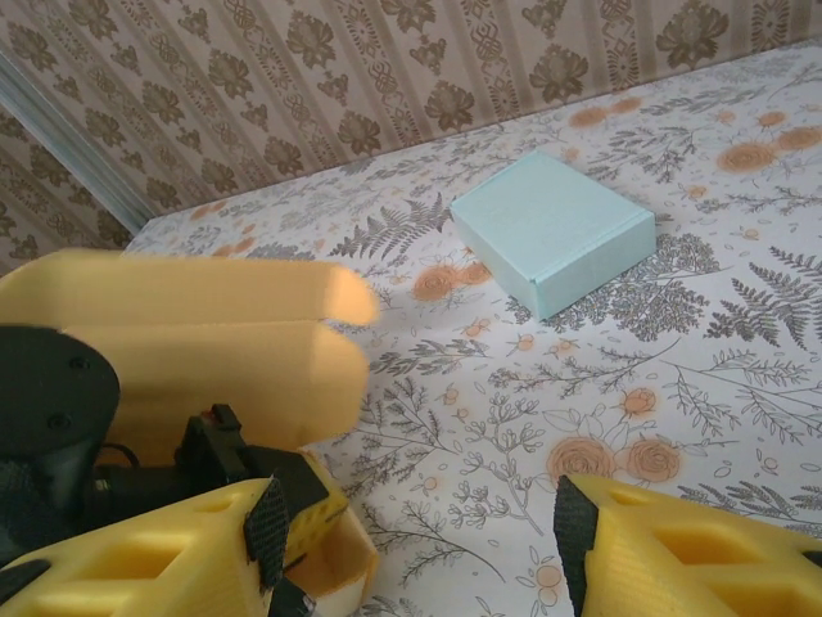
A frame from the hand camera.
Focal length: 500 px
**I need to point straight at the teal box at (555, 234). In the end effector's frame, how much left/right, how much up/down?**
Right 10.9 centimeters, down 4.0 centimeters

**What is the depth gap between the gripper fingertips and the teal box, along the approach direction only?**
About 30.1 centimeters

